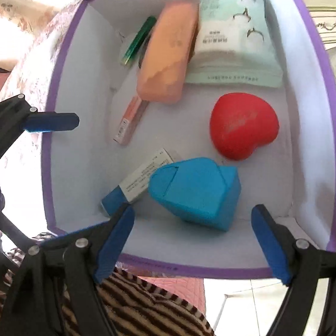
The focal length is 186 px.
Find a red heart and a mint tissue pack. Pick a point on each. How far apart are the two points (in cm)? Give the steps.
Red heart: at (243, 130), depth: about 16.2 cm
Mint tissue pack: at (232, 43), depth: about 16.6 cm
Difference across the image: about 9.7 cm
Depth difference = 16.6 - 16.2 = 0.4 cm
Total distance = sqrt(difference across the image^2 + depth difference^2) = sqrt(9.7^2 + 0.4^2) = 9.7 cm
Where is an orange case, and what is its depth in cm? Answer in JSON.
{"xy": [168, 52], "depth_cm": 17.5}
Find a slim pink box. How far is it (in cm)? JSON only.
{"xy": [130, 119], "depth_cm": 23.1}
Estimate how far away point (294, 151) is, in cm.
17.9
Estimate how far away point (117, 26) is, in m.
0.22
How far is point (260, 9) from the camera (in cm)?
15.8
